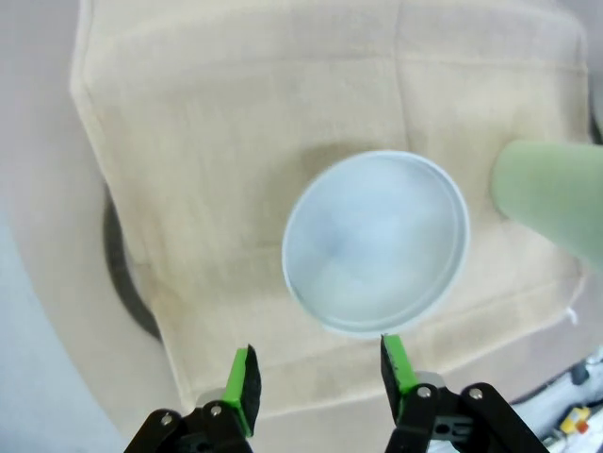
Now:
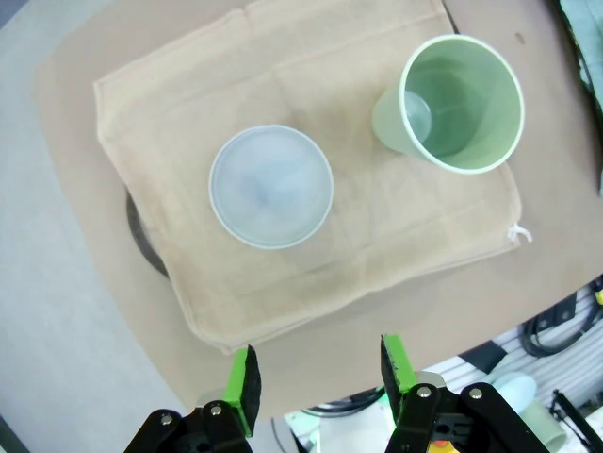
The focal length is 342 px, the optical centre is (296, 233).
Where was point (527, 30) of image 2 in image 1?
out of view
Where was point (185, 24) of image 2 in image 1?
out of view
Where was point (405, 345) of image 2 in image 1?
hidden
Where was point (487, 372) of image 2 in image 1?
hidden
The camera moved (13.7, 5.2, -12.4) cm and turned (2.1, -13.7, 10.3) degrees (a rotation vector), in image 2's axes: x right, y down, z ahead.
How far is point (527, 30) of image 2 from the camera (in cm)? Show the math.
In image 1: out of view, so can't triangulate
Estimated depth ≈ 32.5 cm
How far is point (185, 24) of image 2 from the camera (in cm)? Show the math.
In image 1: out of view, so can't triangulate
Estimated depth ≈ 30.8 cm
